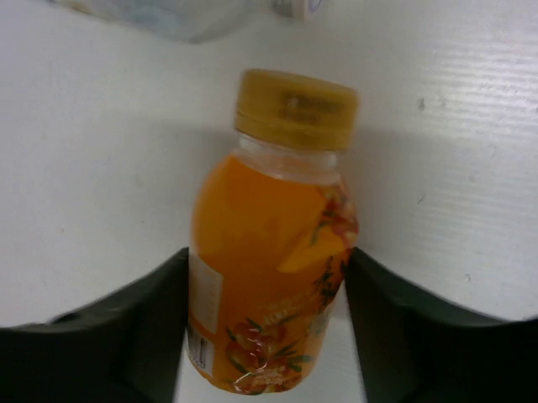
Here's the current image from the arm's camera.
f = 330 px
### Let me know the depth of the orange bottle. Round it. Reply in plain English.
10 cm, roughly.

